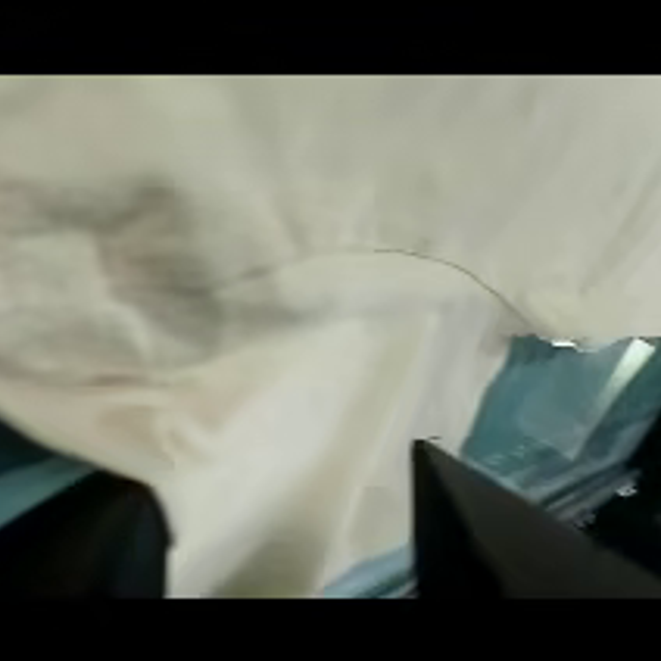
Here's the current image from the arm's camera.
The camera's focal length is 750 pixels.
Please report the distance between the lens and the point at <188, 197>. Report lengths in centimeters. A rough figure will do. 15
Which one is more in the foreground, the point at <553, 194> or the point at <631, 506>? point at <553, 194>
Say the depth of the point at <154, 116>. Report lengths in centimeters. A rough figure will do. 14
